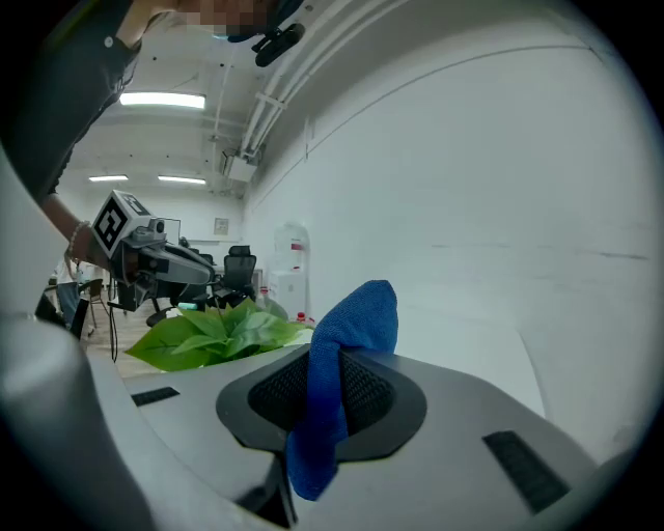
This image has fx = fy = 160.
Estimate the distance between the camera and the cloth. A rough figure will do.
4 in
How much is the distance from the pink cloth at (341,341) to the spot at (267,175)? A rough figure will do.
not in this picture
